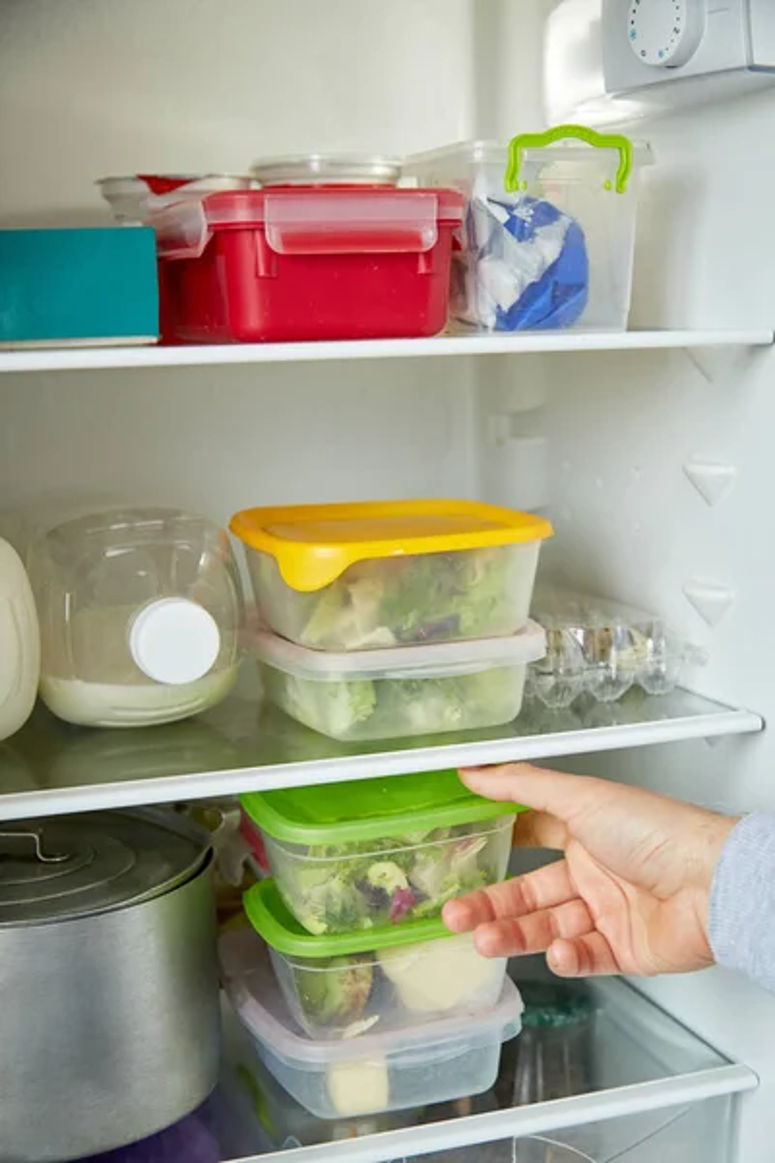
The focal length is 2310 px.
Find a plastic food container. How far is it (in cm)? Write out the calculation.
Location: (390, 570)
Edges: (250, 570), (533, 570)
Size in the image = 533 − 250 = 283 px
True size ≈ 15.8 cm
Distance = focal length × true size / size in the image = 2310 × 15.8 / 283 = 129.0 cm
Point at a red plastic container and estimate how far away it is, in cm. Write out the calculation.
Location: (307, 264)
Edges: (159, 276), (450, 252)
Size in the image = √((450 − 159)² + (276 − 252)²) = 292 px
True size ≈ 15.6 cm
Distance = focal length × true size / size in the image = 2310 × 15.6 / 292 = 123.4 cm
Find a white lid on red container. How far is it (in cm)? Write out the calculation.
Location: (310, 221)
Edges: (148, 221), (462, 218)
Size in the image = √((462 − 148)² + (221 − 218)²) = 314 px
True size ≈ 16.7 cm
Distance = focal length × true size / size in the image = 2310 × 16.7 / 314 = 122.9 cm
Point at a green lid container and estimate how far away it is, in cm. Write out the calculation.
Location: (369, 809)
Edges: (248, 815), (524, 809)
Size in the image = √((524 − 248)² + (815 − 809)²) = 276 px
True size ≈ 15.6 cm
Distance = focal length × true size / size in the image = 2310 × 15.6 / 276 = 130.6 cm
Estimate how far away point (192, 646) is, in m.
1.249
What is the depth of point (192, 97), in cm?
146.7
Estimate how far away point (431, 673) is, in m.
1.291
